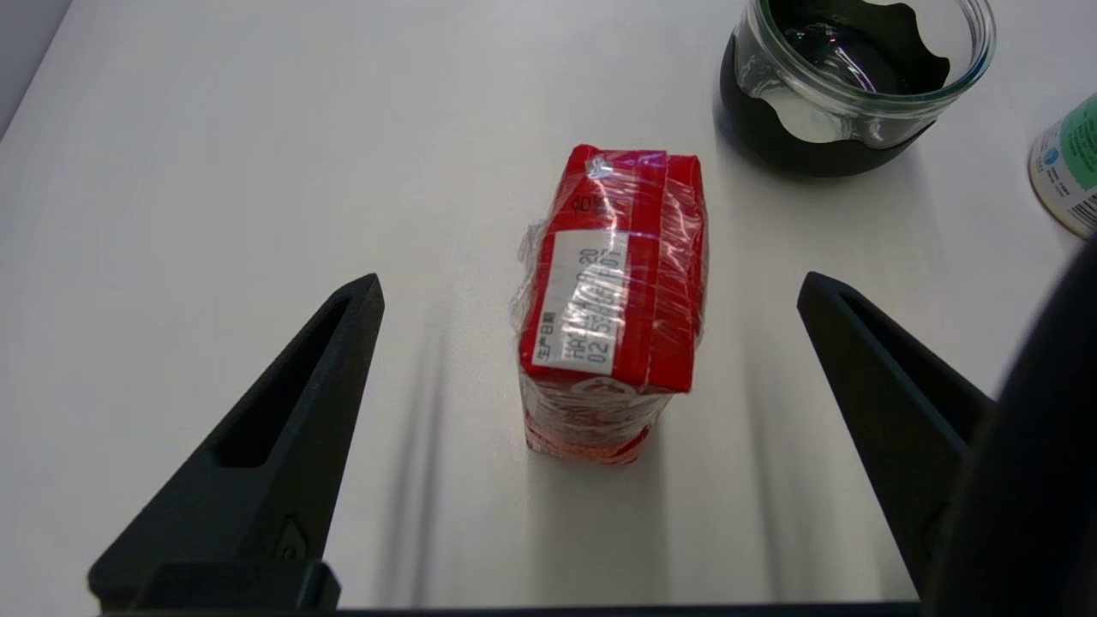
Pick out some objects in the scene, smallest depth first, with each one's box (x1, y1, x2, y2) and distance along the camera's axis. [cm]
1. red carton box: [519, 145, 708, 464]; 9.4 cm
2. glass jar: [720, 0, 995, 176]; 16.9 cm

